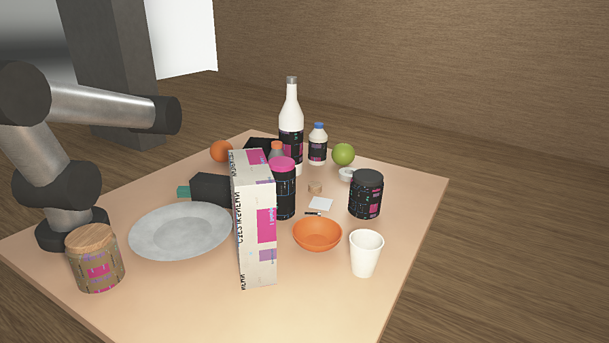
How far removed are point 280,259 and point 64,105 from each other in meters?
0.523

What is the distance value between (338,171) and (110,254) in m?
0.667

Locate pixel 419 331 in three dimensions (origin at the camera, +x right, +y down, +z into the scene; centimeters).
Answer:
(51.3, 70.9, 151.3)

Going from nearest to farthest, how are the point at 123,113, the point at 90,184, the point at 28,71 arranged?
1. the point at 28,71
2. the point at 90,184
3. the point at 123,113

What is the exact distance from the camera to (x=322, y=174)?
109.2 cm

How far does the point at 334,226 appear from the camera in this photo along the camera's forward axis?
79.7cm

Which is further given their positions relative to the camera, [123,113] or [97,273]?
[123,113]

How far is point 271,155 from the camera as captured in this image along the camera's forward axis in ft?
3.023

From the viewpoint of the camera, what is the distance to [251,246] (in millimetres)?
610

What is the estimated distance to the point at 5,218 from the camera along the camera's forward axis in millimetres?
2159

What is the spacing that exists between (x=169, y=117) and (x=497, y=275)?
1824 mm

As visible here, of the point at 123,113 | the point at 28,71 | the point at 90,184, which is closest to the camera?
the point at 28,71

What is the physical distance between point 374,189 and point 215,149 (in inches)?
21.73

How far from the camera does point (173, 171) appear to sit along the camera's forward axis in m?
1.082

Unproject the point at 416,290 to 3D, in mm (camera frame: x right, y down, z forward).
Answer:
(570, 605, 1724)

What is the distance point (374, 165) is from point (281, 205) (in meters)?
0.456

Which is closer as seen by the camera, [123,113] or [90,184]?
[90,184]

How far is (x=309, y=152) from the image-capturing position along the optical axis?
1145 millimetres

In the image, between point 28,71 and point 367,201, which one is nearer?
point 28,71

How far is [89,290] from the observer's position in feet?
2.036

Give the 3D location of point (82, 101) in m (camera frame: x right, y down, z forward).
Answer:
(-0.451, -0.143, 0.691)

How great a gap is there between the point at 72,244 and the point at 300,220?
1.465 ft

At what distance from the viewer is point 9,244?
747 mm
